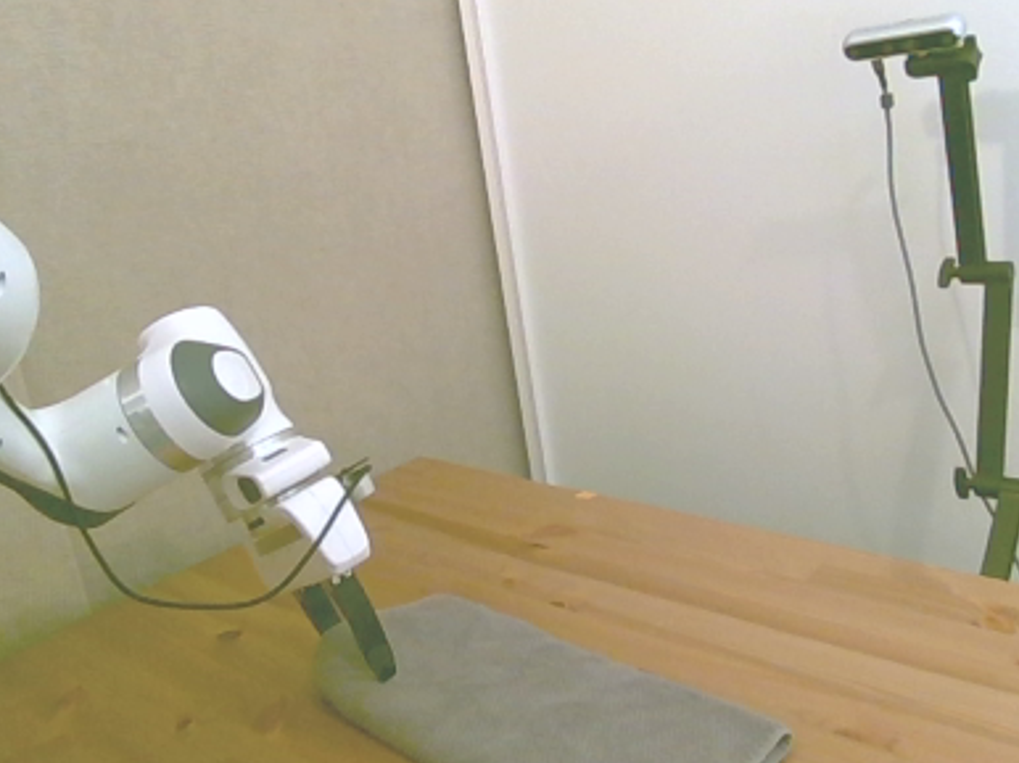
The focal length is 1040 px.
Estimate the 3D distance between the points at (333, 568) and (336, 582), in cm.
3.5
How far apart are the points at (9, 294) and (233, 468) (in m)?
0.299
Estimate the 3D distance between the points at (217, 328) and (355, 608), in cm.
25.9
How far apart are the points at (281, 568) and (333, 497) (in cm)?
13.1
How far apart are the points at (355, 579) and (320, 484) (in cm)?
8.7
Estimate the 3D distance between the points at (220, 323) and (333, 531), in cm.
20.9
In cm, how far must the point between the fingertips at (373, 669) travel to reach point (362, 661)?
3.7
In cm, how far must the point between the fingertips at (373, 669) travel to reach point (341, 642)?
4.7
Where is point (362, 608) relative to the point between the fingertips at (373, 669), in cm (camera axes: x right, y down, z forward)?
-0.1, -6.3, -4.2
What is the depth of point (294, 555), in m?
0.869
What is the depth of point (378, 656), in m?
0.859
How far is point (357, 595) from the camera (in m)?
0.855
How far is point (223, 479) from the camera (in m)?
0.859
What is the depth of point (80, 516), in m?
0.788
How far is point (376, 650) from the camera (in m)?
0.858
